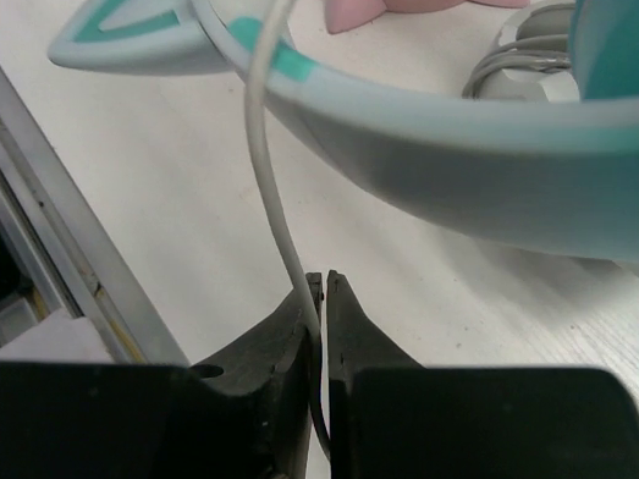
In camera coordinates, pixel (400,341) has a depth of 29.2 cm.
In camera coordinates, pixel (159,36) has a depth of 9.3 cm.
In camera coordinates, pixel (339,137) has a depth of 6.7 cm.
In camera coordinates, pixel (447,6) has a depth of 39.4 cm.
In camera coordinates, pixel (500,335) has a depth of 28.9 cm.
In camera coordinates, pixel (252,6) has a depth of 8.4 cm.
